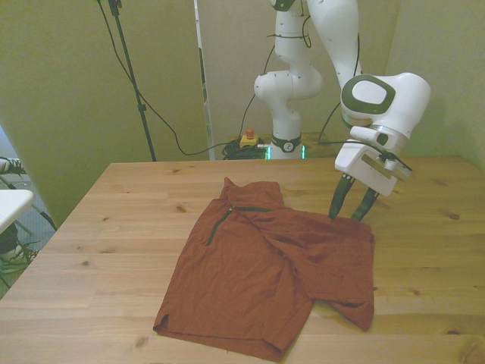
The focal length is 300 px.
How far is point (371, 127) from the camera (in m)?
0.651
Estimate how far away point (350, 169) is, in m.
0.605
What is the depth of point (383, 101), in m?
0.618
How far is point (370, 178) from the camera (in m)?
0.648
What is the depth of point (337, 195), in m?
0.645
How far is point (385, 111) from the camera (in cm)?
62.6
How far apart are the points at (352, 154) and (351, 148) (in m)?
0.016
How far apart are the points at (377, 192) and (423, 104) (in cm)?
21.2
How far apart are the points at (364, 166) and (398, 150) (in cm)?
7.9
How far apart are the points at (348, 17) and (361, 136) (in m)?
0.296
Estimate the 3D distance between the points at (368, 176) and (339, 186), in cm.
6.6
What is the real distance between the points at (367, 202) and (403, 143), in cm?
15.1
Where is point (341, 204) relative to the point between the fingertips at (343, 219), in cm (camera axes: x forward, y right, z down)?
-4.0, -1.8, -3.8
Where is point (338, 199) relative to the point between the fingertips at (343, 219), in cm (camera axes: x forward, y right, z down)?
-3.7, -2.4, -4.7
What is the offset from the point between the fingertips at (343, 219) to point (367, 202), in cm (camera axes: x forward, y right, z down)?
1.1, 6.0, -3.9
